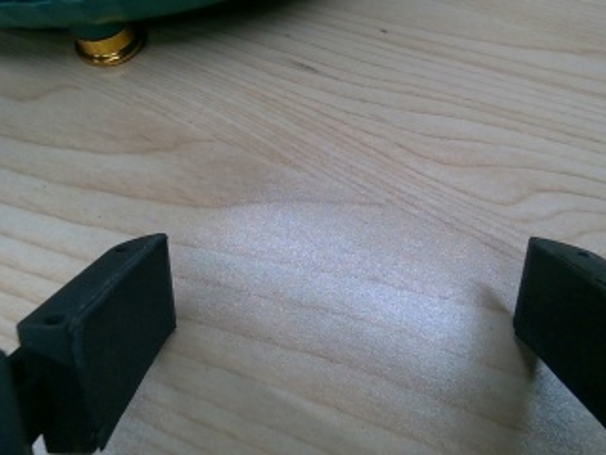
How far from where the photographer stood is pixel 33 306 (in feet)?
0.34

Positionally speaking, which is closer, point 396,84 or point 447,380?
point 447,380

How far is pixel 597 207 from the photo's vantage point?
0.378 ft

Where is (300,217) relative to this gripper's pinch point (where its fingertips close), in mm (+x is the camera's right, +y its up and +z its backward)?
(-11, 9, -2)

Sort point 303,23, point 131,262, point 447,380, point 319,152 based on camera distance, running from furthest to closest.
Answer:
point 303,23 → point 319,152 → point 447,380 → point 131,262

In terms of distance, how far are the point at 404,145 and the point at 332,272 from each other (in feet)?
0.16

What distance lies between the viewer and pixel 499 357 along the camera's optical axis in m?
0.10

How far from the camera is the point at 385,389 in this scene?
94 mm

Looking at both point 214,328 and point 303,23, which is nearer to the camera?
point 214,328

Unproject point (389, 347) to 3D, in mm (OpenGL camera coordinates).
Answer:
(21, -29, -98)

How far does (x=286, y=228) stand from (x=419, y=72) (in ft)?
0.24

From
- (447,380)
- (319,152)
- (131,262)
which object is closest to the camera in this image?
(131,262)

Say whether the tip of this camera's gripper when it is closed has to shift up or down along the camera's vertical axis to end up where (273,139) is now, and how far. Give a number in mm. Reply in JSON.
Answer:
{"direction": "up", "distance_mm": 34}

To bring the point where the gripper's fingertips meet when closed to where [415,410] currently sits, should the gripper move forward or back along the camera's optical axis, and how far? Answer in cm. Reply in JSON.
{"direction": "back", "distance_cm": 2.1}

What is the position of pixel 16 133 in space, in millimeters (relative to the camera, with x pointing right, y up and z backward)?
(-90, 29, -129)

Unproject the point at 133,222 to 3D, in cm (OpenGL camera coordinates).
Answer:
(-4.7, 0.1, -11.4)

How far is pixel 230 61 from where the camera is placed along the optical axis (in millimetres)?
143

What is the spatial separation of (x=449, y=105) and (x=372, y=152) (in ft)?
0.11

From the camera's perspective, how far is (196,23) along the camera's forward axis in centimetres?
15.2

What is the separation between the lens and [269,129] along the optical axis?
12.9 centimetres

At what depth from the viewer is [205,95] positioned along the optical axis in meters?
0.14

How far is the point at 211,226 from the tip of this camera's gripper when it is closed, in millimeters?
36

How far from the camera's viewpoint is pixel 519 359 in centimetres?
9.6

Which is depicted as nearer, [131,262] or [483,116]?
[131,262]

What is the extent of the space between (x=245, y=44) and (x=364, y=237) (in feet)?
0.28

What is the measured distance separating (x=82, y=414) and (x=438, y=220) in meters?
0.09

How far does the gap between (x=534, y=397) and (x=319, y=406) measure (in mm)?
49
